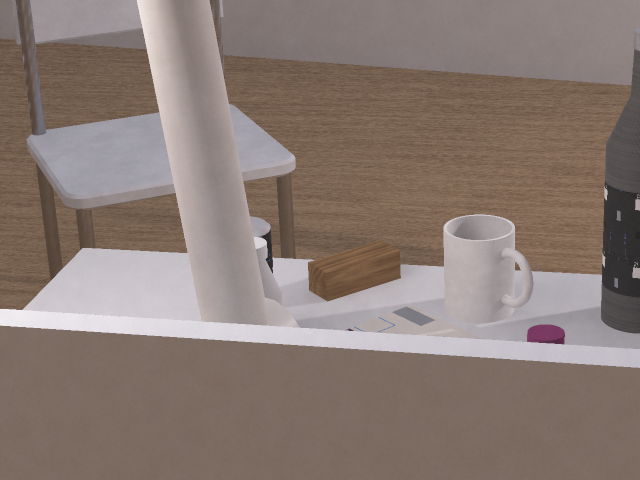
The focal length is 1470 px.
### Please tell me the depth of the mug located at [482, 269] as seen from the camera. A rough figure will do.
1.5 metres

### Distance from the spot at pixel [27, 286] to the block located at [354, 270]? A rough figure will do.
1.9 metres

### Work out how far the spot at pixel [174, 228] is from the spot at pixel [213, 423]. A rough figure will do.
2.9 metres

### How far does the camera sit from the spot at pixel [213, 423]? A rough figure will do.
0.8 metres

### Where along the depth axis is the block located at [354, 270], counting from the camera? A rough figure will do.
1.6 metres

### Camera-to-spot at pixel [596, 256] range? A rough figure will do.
3.4 metres

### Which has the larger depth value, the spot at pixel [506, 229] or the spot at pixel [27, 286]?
the spot at pixel [27, 286]

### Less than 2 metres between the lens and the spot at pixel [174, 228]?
no

